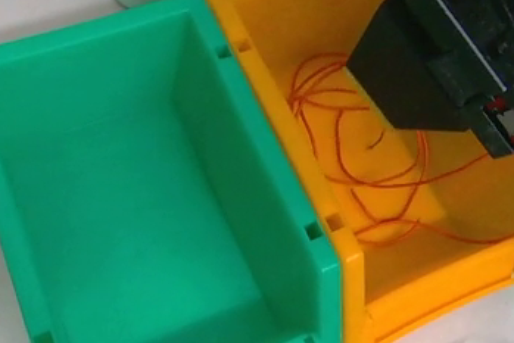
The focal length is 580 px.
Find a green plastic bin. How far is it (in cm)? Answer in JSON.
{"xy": [173, 262], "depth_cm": 29.8}
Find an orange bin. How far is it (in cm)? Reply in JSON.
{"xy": [414, 292], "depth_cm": 26.4}
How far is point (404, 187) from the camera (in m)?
0.330
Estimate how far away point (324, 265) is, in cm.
22.7
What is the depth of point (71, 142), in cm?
30.9
